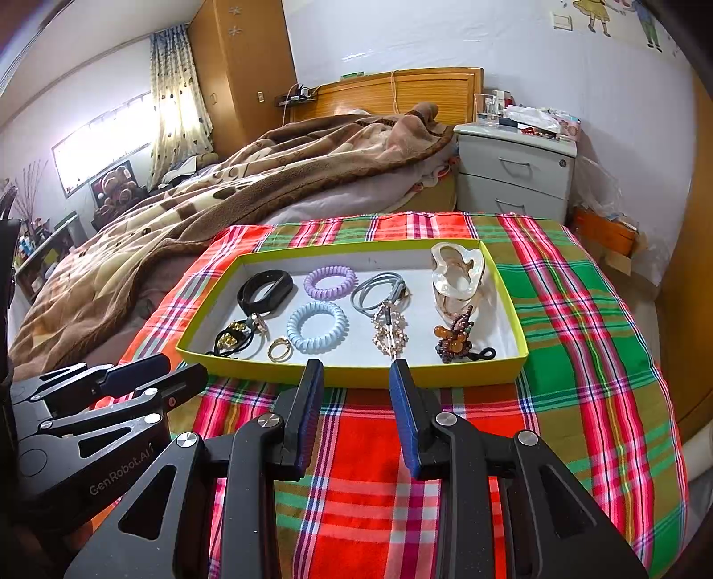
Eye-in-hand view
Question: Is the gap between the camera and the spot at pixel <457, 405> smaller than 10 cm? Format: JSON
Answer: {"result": false}

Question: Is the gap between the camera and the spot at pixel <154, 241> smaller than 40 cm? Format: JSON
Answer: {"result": false}

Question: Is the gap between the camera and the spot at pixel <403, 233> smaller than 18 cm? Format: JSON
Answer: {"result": false}

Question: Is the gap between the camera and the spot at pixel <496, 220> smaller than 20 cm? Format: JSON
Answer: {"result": false}

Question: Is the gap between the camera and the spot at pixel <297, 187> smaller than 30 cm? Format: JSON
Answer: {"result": false}

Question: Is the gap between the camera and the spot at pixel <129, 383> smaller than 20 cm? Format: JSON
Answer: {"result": true}

